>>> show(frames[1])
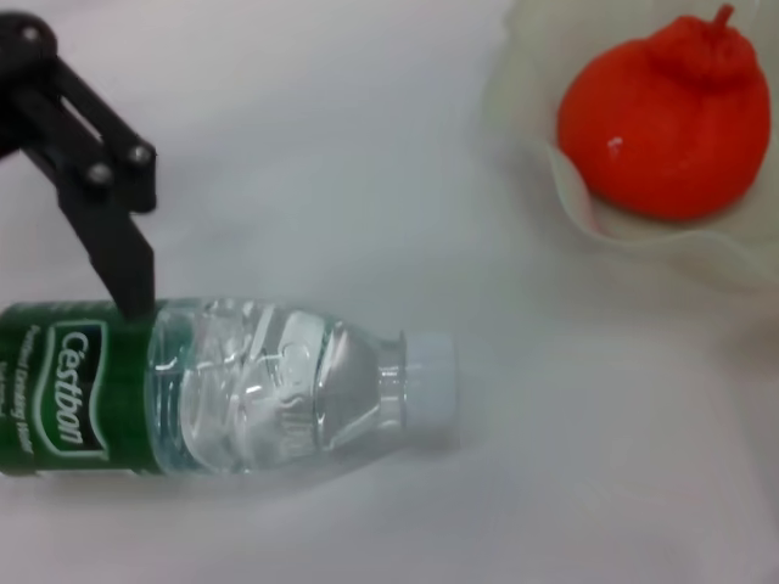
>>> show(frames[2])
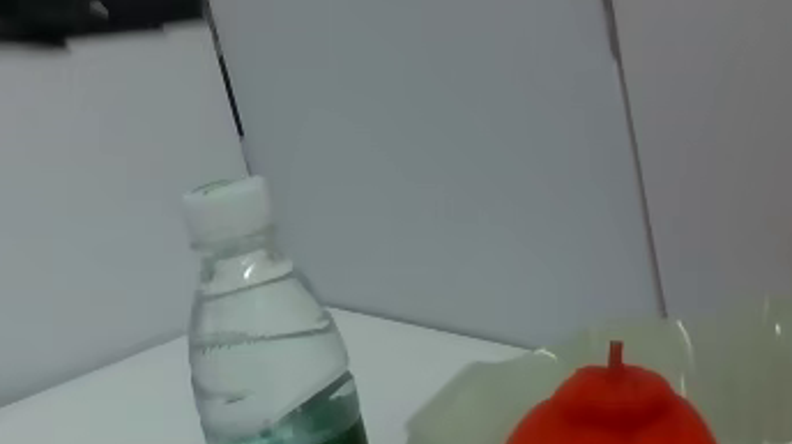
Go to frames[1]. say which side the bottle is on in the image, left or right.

left

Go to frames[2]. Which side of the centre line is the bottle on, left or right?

left

